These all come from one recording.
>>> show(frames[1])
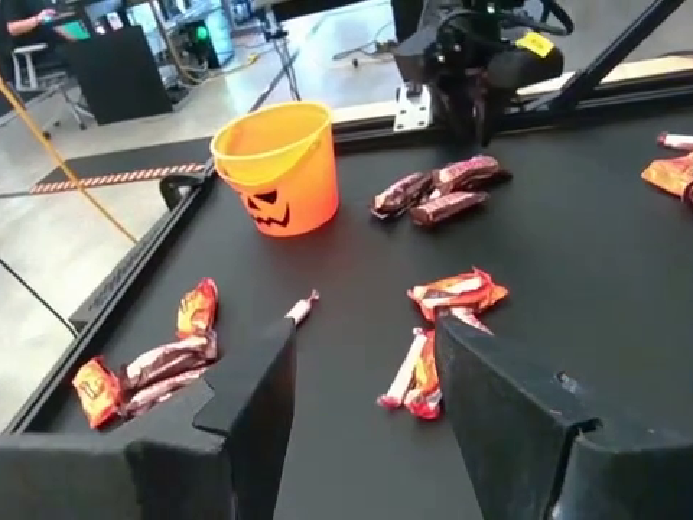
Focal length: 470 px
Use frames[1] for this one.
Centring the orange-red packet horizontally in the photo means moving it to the right.
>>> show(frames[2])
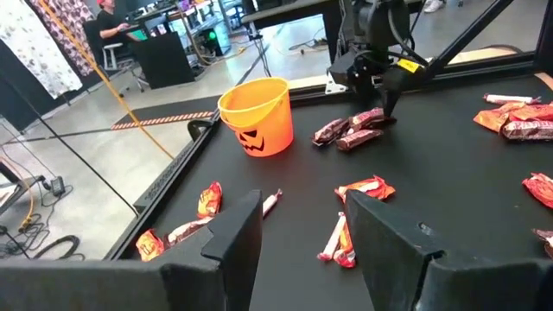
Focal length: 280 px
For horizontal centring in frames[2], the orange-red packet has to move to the left.
